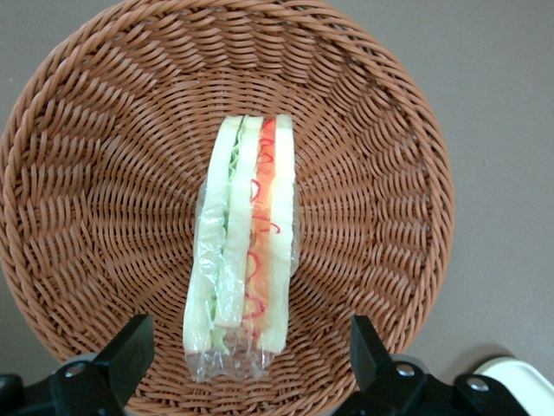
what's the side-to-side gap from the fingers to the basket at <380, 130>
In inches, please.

Right by 3.2 inches

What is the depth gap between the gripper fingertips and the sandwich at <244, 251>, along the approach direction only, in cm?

Approx. 0.6 centimeters

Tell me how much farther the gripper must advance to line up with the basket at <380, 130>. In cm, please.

Approx. 8.2 centimeters

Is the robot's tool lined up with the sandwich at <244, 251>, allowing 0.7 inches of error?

No

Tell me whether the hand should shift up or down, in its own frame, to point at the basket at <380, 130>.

Up

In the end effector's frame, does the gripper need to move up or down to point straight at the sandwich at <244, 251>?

Up

